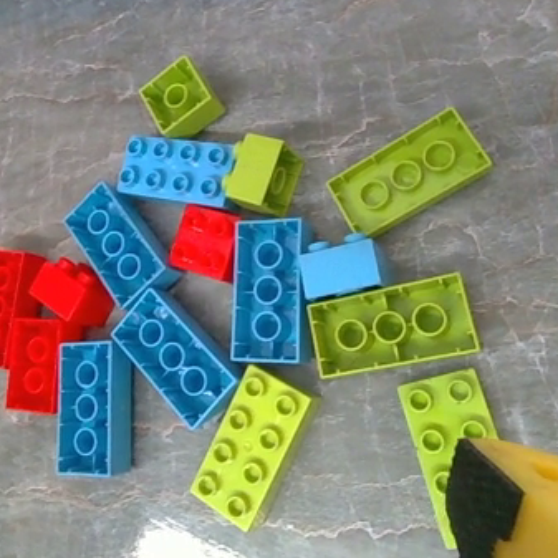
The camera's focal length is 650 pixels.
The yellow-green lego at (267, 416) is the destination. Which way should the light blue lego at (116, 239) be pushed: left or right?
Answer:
Right.
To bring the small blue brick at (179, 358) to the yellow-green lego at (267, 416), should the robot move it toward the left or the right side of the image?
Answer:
Right.
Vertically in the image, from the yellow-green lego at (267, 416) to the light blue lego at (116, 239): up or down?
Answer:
Up.
